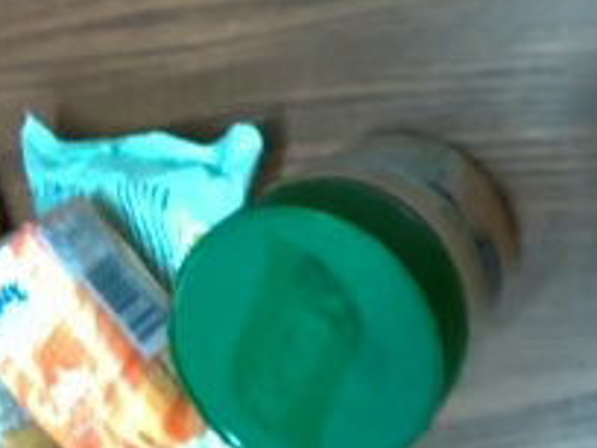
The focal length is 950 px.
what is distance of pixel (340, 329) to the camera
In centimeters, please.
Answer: 20.2 cm
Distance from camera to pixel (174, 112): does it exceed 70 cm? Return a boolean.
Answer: false
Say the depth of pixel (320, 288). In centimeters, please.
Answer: 20.1 cm
